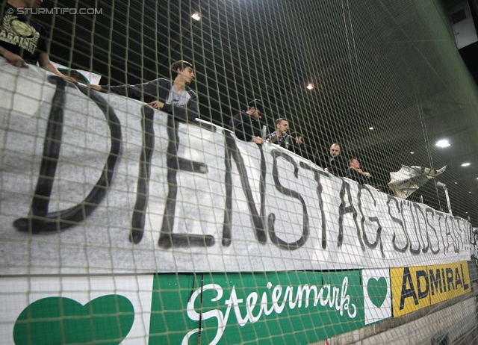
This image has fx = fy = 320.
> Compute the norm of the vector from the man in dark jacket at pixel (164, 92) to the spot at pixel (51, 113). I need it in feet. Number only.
3.5
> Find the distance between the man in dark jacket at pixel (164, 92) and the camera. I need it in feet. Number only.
9.9
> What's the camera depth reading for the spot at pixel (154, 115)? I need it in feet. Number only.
8.7
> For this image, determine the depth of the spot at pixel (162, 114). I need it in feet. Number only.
8.9
